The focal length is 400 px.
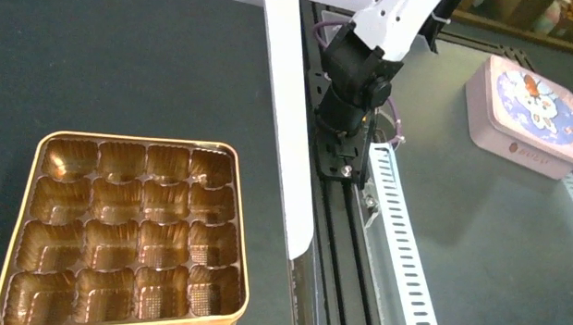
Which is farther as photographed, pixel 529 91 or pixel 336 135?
pixel 529 91

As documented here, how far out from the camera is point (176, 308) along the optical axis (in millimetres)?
358

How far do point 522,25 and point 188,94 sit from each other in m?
3.220

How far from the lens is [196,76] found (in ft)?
1.817

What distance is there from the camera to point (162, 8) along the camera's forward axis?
0.617 metres

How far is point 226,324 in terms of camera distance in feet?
1.129

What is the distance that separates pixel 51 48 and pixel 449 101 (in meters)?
0.609

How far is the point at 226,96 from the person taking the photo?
1.793 feet

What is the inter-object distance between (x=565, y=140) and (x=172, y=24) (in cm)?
64.4

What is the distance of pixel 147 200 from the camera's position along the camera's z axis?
1.328 feet

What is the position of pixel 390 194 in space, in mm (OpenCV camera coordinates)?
(138, 43, 527)

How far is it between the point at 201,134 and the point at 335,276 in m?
0.231

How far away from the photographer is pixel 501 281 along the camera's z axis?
492mm

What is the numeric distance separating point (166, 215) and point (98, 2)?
365mm

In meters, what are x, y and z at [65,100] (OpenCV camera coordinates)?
(-0.251, -0.071, 0.470)

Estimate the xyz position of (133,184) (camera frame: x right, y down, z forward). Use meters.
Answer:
(-0.146, 0.021, 0.394)

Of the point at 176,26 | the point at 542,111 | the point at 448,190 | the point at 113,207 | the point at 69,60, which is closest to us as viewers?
the point at 113,207

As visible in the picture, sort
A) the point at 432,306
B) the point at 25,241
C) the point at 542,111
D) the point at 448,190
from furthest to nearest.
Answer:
the point at 542,111, the point at 448,190, the point at 432,306, the point at 25,241

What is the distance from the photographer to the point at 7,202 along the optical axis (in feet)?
1.269

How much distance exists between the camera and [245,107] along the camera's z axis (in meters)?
0.546

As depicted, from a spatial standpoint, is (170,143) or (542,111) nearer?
(170,143)

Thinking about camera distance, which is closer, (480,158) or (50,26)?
(50,26)

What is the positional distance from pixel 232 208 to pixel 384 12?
25.9 centimetres
